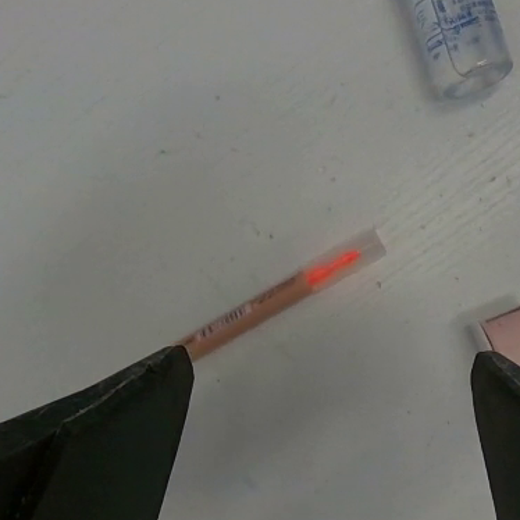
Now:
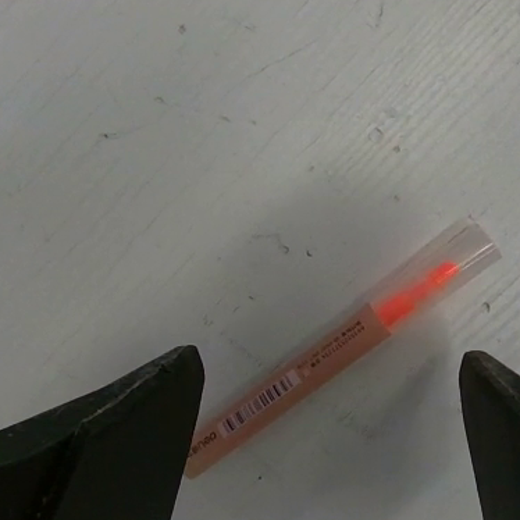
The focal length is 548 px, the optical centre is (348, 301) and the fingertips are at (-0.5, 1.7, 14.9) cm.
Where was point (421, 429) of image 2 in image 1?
[328, 358]
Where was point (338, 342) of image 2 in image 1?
[279, 291]
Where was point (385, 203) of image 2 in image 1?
[322, 211]
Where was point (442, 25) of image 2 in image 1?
[368, 111]
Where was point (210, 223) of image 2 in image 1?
[214, 211]
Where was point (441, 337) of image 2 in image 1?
[348, 299]
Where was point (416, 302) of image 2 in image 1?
[332, 273]
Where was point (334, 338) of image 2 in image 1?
[277, 289]
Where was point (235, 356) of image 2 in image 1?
[217, 296]
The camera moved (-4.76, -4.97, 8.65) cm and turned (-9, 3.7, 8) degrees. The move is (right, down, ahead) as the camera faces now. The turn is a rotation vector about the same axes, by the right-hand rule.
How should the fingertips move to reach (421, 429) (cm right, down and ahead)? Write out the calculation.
Same point in image 1: (328, 358)
Lens distortion: small
Corrected for the turn = (328, 358) rotated by (9, -3.7, -8) degrees = (295, 277)
Shift in y = 277 - 429 = -152 px
Pixels from centre = 277 - 301 = -24 px
Depth = (focal length · move down - pixels from centre · move ahead) / shift = (548 · (-4.97) - (-24) · 8.65) / (-152) = (-2723.56 - (-207.6)) / (-152) = -2515.96 / (-152) = 16.6 cm
Right of the camera = (x - centre x) · depth / focal length = (421 - 348) · 16.6 / 548 = 2.2 cm
Down from the camera = (y - centre y) · depth / focal length = (429 - 301) · 16.6 / 548 = 3.9 cm
From the fingertips = (right, down, depth) - fingertips = (2.2, 3.9, 16.6) - (-0.5, 1.7, 14.9) = (2.7, 2.2, 1.7) cm
Between the fingers? no
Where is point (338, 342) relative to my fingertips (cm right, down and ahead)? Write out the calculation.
Same point in image 1: (279, 291)
Lens distortion: small
Corrected for the turn = (279, 291) rotated by (9, -3.7, -8) degrees = (235, 216)
Shift in y = 216 - 342 = -126 px
Pixels from centre = 216 - 301 = -85 px
Depth = (focal length · move down - pixels from centre · move ahead) / shift = (548 · (-4.97) - (-85) · 8.65) / (-126) = (-2723.56 - (-735.25)) / (-126) = -1988.31 / (-126) = 15.8 cm
Right of the camera = (x - centre x) · depth / focal length = (338 - 348) · 15.8 / 548 = -0.3 cm
Down from the camera = (y - centre y) · depth / focal length = (342 - 301) · 15.8 / 548 = 1.2 cm
From the fingertips = (right, down, depth) - fingertips = (-0.3, 1.2, 15.8) - (-0.5, 1.7, 14.9) = (0.2, -0.5, 0.9) cm
Between the fingers? maybe
